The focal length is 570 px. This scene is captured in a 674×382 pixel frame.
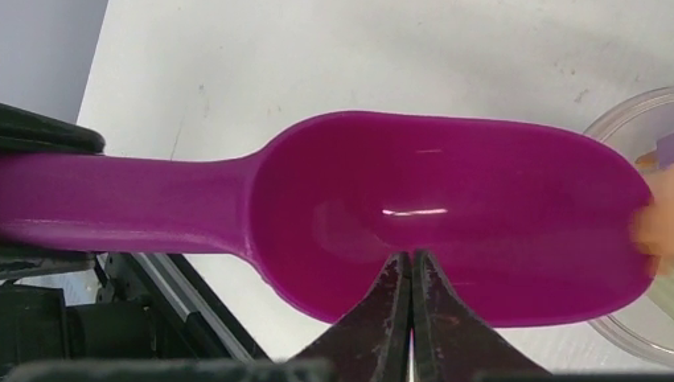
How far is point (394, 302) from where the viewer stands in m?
0.104

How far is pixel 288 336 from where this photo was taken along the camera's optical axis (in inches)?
14.38

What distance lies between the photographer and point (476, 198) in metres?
0.153

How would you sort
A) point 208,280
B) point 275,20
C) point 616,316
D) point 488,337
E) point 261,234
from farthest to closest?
point 208,280 → point 275,20 → point 616,316 → point 261,234 → point 488,337

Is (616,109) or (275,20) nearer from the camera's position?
(616,109)

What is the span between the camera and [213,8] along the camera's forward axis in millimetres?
462

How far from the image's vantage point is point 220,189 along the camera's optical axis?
14.2cm

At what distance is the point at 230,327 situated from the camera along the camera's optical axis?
0.417 metres

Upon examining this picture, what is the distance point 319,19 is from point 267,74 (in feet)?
0.191

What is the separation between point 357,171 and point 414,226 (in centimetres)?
2.1

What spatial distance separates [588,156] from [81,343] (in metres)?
0.405

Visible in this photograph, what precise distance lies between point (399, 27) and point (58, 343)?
12.80 inches

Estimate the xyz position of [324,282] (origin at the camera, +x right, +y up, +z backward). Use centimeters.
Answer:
(-0.3, -2.3, -14.7)

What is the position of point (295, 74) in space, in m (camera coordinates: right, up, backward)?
(-0.026, 0.076, -0.381)

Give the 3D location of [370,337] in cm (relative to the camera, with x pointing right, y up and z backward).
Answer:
(0.5, -2.3, -8.8)

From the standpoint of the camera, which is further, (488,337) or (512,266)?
(512,266)

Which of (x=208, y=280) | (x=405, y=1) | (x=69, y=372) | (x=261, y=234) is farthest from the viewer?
(x=208, y=280)

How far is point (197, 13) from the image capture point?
0.480 m

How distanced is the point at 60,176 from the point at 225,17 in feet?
1.099

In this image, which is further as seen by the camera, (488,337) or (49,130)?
(49,130)

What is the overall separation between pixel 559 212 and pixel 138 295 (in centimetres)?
42.7

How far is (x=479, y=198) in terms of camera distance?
153 mm

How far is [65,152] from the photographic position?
0.151 m
